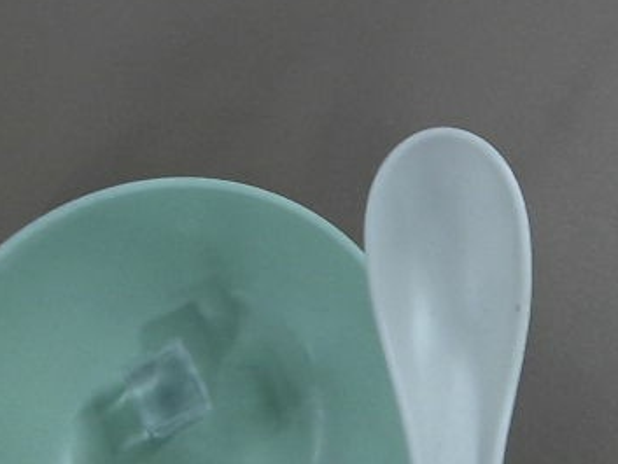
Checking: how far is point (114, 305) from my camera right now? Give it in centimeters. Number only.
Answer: 26
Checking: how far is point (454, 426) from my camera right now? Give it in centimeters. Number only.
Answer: 16
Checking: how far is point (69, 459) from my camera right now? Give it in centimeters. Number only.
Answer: 26
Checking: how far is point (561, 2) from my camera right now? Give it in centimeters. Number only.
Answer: 33
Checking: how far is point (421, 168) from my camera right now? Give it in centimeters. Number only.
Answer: 18
